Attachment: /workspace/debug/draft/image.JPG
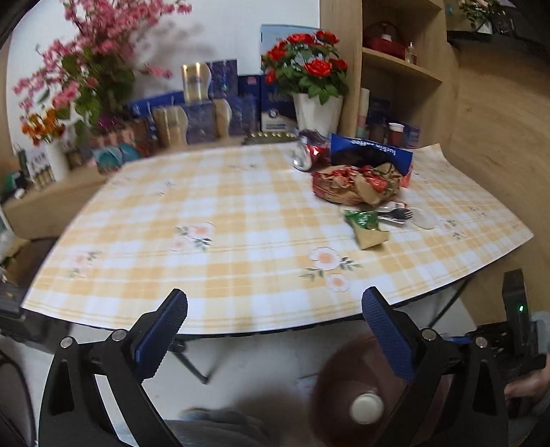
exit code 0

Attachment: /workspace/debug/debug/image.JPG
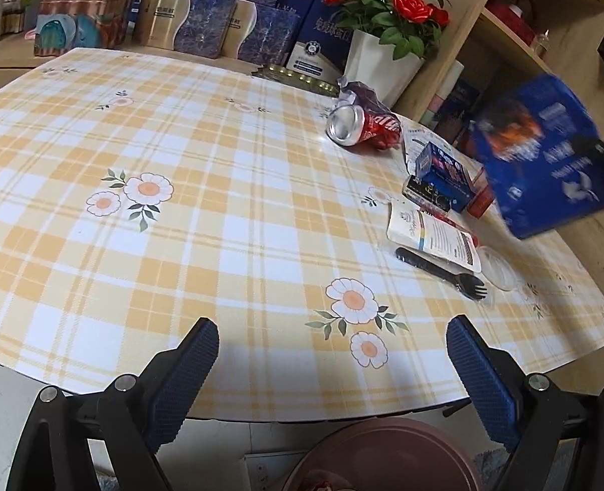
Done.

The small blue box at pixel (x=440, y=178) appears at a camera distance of 374 millimeters.
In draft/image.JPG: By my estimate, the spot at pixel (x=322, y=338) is 641 millimeters from the camera.
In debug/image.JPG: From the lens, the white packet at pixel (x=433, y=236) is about 284 millimeters away.
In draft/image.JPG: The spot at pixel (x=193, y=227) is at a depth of 305 millimeters.
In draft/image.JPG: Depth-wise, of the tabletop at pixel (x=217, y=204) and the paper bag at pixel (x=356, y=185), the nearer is the paper bag.
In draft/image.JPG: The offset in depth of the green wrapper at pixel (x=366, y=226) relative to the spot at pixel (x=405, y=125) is -524 millimeters.
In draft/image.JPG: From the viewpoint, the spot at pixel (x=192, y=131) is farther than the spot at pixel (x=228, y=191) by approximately 352 millimeters.
